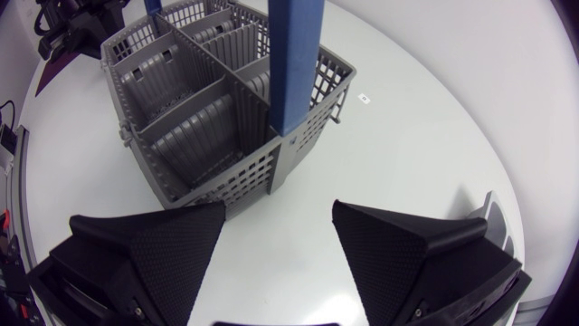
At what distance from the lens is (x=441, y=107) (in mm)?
313

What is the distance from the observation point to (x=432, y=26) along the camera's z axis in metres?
0.304

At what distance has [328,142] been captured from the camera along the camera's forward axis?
0.801 ft

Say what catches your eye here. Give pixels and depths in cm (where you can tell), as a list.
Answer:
- basket (208, 136): 17.1 cm
- handle (297, 62)

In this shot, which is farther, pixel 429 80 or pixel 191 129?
pixel 429 80

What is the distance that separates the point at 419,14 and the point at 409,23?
0.040 m

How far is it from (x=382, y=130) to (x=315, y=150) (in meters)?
0.109

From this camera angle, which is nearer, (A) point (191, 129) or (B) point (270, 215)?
(A) point (191, 129)

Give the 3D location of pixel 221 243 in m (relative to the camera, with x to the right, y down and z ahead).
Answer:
(-0.058, 0.088, 0.180)

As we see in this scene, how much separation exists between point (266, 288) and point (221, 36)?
0.250 metres

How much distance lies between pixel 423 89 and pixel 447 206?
0.239m

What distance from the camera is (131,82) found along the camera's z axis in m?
0.179

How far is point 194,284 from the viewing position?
6.8 cm

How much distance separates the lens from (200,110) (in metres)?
0.153

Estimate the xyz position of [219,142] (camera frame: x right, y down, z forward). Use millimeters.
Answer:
(-57, -9, 185)

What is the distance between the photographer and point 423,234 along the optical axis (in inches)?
1.72

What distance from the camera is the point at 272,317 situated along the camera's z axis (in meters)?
0.151

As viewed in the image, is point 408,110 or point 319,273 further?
point 408,110
